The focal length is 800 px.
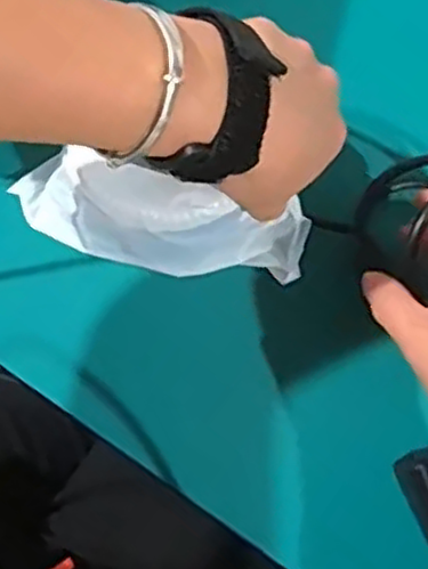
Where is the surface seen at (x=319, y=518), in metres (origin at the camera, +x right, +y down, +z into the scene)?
(0.053, 0.118, 0.429)

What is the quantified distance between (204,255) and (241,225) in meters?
0.026

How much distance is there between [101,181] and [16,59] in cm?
14.5

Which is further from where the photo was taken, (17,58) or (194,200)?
(194,200)

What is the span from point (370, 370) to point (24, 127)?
0.819 feet

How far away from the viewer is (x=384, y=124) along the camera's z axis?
492 mm

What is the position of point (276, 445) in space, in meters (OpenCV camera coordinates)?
(0.033, 0.083, 0.436)

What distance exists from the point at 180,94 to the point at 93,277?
0.630 feet

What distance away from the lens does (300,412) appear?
44.0 cm

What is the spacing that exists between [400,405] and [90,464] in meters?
0.273

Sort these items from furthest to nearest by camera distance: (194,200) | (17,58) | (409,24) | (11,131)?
(409,24) > (194,200) > (11,131) > (17,58)

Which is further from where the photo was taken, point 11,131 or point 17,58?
point 11,131

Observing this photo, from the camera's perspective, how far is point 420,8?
20.44 inches

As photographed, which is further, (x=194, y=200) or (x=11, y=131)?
(x=194, y=200)

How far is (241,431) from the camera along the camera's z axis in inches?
17.20

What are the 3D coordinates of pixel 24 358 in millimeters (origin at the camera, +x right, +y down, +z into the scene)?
(-104, 39, 442)

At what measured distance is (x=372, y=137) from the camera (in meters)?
0.479

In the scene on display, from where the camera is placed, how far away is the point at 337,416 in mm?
438

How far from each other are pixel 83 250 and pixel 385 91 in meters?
0.221

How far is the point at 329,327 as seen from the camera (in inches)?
17.75

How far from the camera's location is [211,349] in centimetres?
44.4

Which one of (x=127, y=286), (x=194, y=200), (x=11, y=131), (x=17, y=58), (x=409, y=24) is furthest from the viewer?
(x=409, y=24)

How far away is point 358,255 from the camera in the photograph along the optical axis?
1.476 feet
